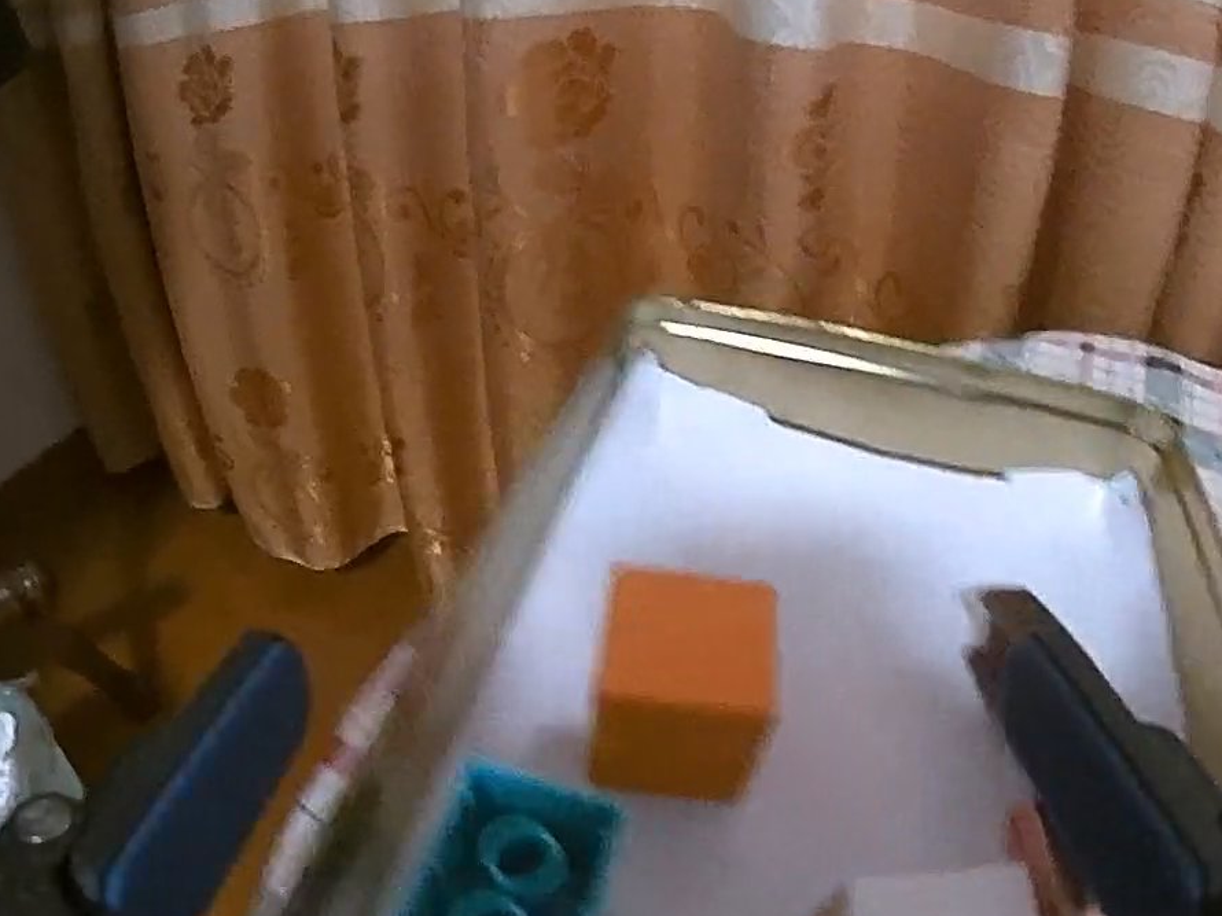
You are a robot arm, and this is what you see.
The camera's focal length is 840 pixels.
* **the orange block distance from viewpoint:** 17.1 centimeters
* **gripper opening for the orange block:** 3.7 centimeters
